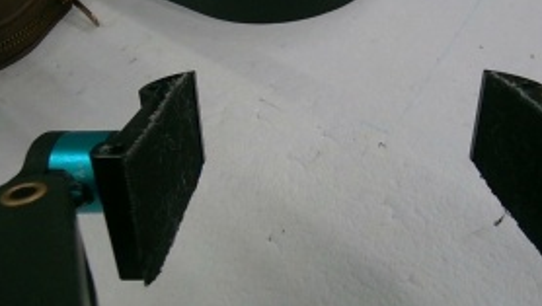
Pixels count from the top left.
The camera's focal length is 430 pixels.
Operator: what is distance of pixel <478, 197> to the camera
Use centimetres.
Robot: 16.2
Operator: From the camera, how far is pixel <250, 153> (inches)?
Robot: 7.5
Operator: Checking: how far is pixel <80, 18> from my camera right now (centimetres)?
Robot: 27.8
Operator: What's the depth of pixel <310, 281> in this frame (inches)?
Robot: 6.0
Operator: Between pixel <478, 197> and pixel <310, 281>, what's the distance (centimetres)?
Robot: 7.3
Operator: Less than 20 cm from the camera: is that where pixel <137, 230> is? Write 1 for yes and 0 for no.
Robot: 1
